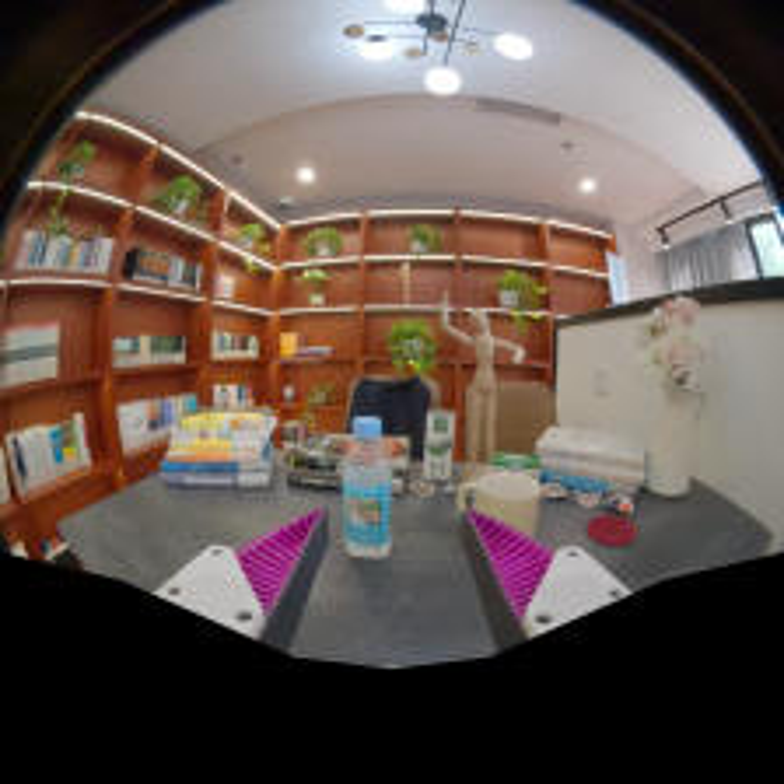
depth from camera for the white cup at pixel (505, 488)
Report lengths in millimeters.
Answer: 374
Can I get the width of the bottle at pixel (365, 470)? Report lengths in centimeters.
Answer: 5
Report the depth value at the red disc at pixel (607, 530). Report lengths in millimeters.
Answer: 329
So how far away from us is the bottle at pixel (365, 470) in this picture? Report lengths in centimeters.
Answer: 33
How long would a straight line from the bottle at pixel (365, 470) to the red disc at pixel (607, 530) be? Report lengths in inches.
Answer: 14
